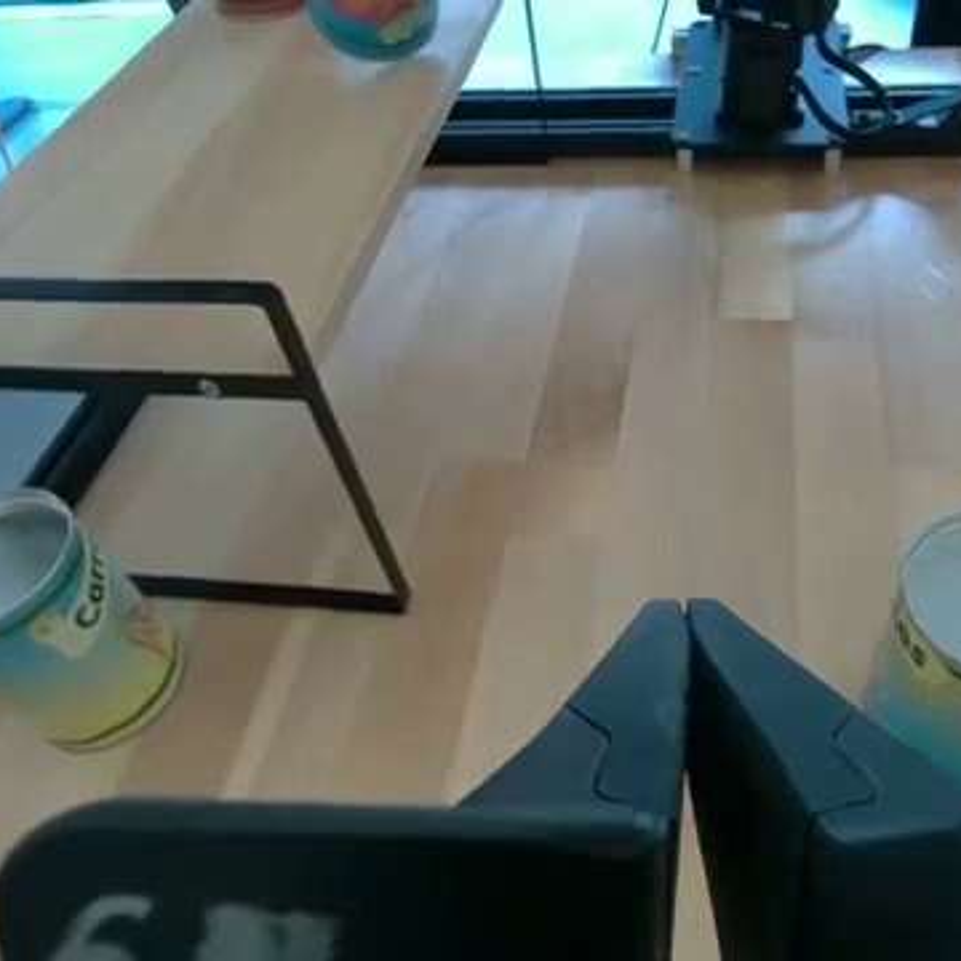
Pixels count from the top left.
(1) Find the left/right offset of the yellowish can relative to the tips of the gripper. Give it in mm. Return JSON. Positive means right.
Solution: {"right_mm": -218}
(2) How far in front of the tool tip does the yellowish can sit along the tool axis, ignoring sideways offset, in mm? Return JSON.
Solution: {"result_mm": 174}
